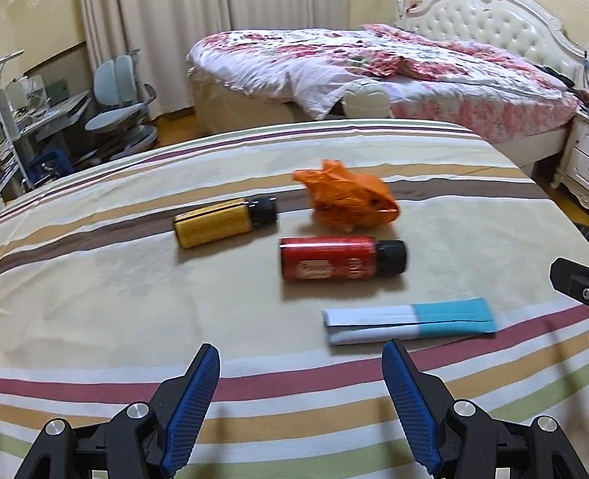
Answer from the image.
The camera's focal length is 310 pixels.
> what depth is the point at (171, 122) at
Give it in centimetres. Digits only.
246.7
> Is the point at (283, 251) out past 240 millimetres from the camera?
no
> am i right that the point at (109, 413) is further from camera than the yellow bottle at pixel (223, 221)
no
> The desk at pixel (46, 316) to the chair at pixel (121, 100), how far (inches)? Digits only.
94.3
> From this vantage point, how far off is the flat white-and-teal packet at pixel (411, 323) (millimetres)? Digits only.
137
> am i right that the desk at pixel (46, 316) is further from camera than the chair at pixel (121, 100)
no
